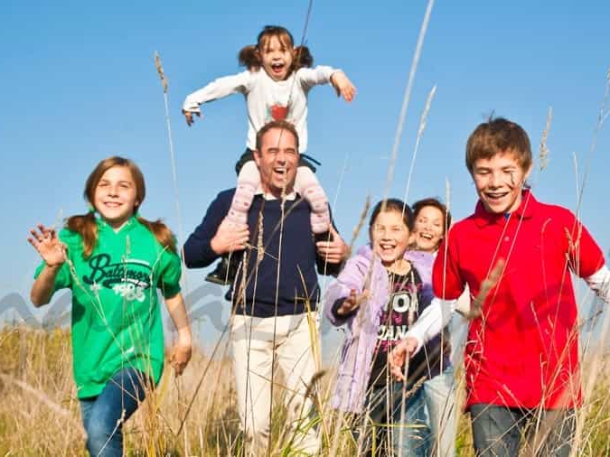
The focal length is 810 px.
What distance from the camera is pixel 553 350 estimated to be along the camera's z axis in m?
3.07

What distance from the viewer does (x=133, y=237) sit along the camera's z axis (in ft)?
14.2

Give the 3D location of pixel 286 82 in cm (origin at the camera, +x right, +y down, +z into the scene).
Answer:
(-13, -107, 596)

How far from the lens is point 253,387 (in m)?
4.72

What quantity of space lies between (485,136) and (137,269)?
1.88m

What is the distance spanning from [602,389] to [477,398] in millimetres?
2216

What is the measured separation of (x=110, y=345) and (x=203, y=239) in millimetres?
1089

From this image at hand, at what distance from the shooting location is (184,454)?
6.93 feet

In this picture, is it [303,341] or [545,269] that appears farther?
[303,341]

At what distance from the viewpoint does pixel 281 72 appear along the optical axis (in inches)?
237

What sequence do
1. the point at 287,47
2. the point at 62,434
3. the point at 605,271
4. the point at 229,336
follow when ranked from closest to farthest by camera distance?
the point at 229,336 → the point at 605,271 → the point at 62,434 → the point at 287,47

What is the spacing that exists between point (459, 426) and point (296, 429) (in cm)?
288

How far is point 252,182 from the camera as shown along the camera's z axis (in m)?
4.97

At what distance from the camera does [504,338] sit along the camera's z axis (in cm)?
324

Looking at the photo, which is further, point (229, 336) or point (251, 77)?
point (251, 77)

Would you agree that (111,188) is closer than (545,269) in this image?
No

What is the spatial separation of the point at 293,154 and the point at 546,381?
206 centimetres

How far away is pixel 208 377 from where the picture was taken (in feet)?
22.9

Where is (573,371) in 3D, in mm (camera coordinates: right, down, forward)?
(992, 530, 2964)

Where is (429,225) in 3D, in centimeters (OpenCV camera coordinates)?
(82, -2, 529)

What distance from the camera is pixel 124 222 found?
14.6ft

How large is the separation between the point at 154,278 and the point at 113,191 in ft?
1.99

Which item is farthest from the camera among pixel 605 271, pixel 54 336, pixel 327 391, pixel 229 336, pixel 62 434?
pixel 54 336
